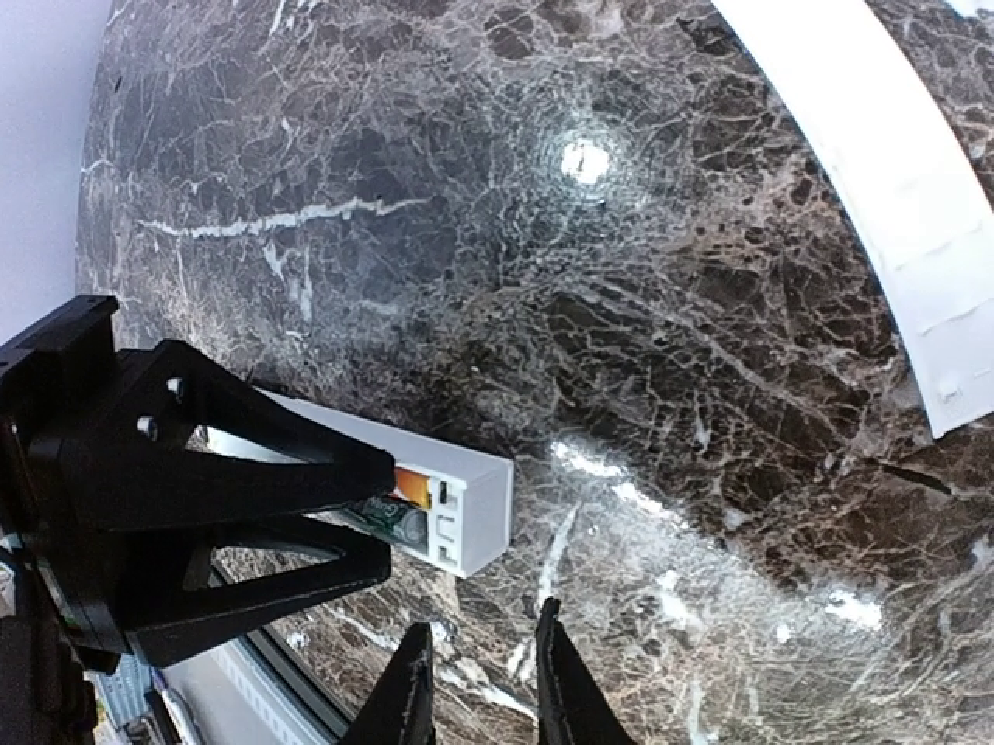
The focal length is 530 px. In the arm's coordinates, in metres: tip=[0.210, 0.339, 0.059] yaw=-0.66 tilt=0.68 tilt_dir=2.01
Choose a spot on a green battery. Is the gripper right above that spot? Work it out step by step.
Green battery: at (395, 519)
Spot straight below the gripper: (595, 546)
Offset right in the picture ~ -0.050 m
Offset up in the picture ~ 0.004 m
Picture right, in the arm's axes = (cos(yaw), sin(yaw)) = (cos(-0.66), sin(-0.66)) = (0.790, -0.613)
Picture up, in the arm's axes = (-sin(yaw), cos(yaw)) = (0.613, 0.790)
Move = offset right * picture right + offset up * picture up = -0.050 * (0.790, -0.613) + 0.004 * (0.613, 0.790) = (-0.037, 0.034) m
Target = tip + move = (0.210, 0.339) + (-0.037, 0.034) = (0.173, 0.373) m
Distance to move = sqrt((-0.037)**2 + 0.034**2) = 0.050 m
Lined up (within 0.02 m)? 0.050 >= 0.02, so no
